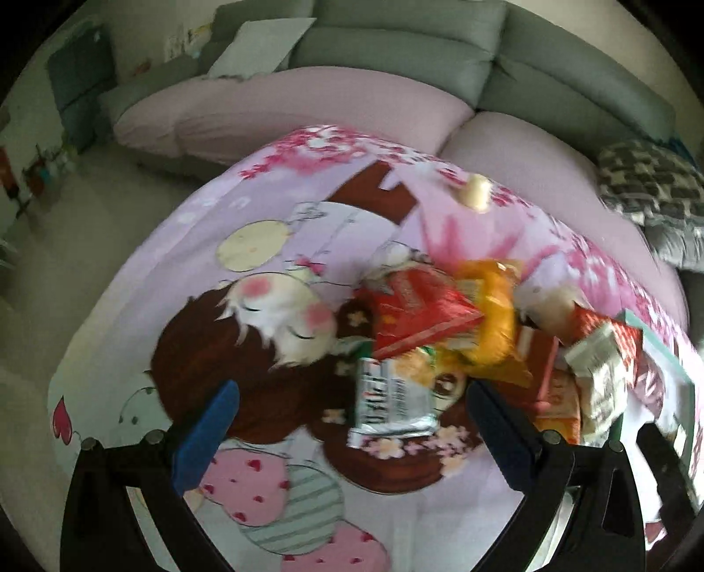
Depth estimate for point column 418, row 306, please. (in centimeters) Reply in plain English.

Maybe 15.5 cm.

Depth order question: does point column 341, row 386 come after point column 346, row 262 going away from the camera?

Nope.

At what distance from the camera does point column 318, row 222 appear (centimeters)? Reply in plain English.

Close to 23.7 cm.

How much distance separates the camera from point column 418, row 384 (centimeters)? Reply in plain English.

That's 15.9 cm.

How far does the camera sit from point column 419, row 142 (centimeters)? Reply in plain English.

About 41.6 cm.

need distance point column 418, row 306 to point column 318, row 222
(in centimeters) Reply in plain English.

It comes to 13.0 cm.

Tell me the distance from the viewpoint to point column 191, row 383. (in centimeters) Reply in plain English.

16.4 cm from the camera.

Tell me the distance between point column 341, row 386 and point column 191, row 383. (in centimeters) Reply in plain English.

About 11.0 cm, straight-line.

